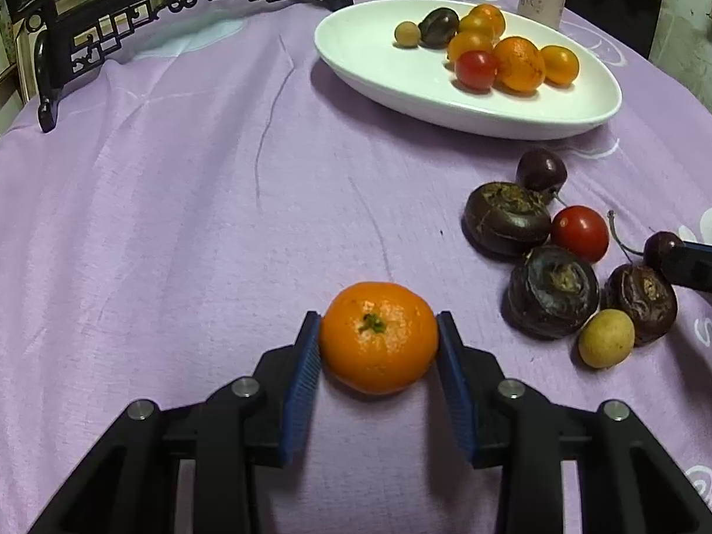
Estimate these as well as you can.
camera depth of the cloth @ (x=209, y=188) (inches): 7
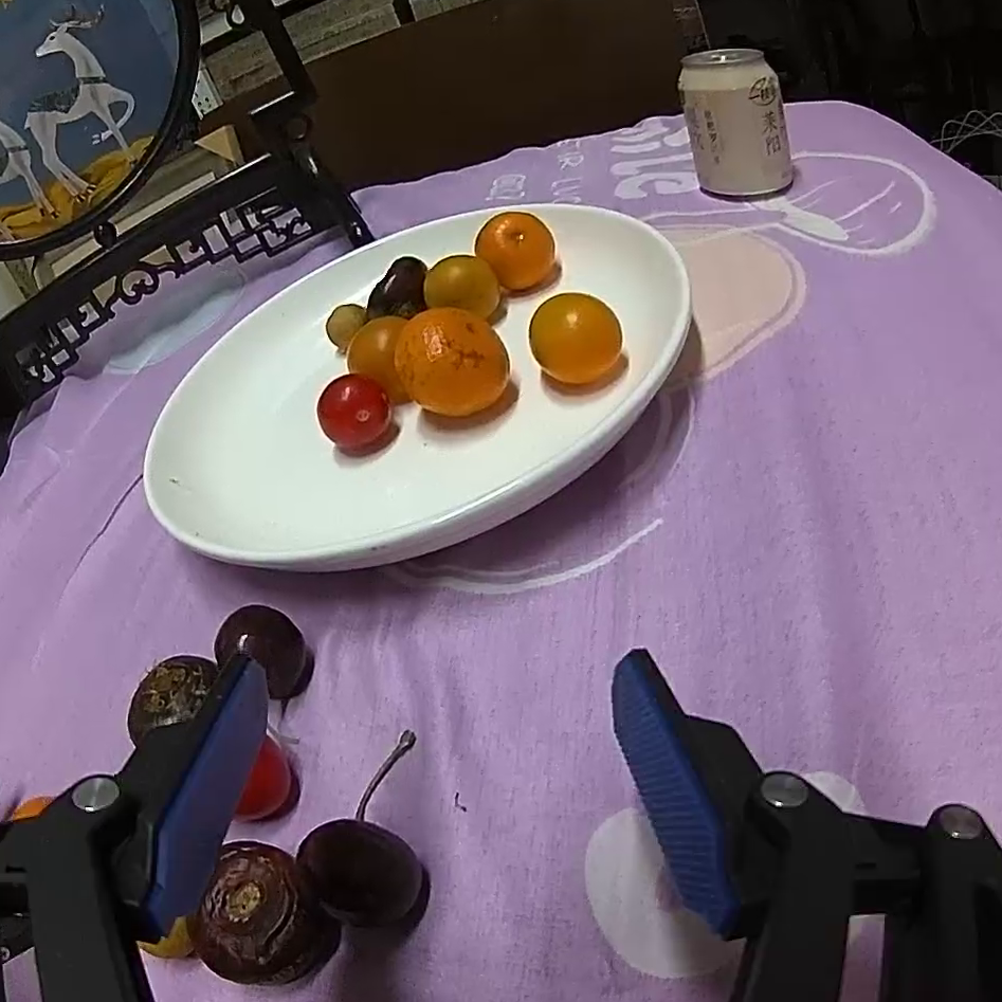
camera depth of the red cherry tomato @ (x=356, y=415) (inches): 10
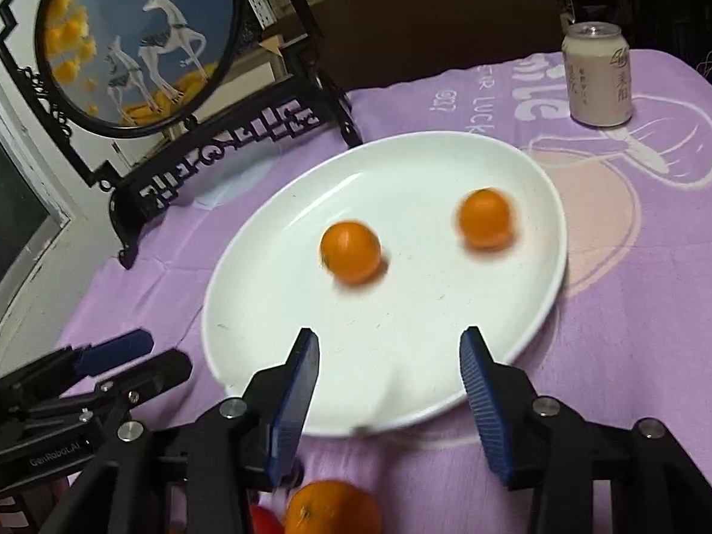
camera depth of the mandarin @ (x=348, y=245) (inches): 9
